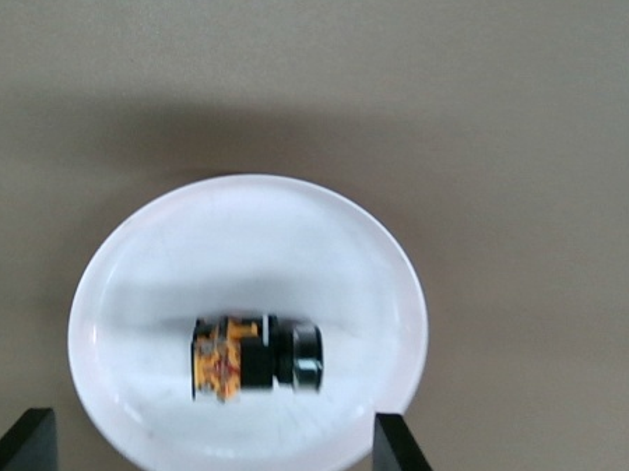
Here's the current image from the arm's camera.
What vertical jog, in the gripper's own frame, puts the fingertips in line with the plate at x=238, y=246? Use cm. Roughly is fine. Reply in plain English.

The up/down move of the end effector in its own frame that lines it up with the plate at x=238, y=246 is 4 cm up.

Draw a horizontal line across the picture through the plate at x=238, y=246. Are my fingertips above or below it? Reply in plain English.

In the picture, the fingertips are below the plate at x=238, y=246.

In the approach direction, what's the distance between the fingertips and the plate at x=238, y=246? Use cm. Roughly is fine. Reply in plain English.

In the pointing direction, the distance still to close between the jaws and the plate at x=238, y=246 is 12 cm.

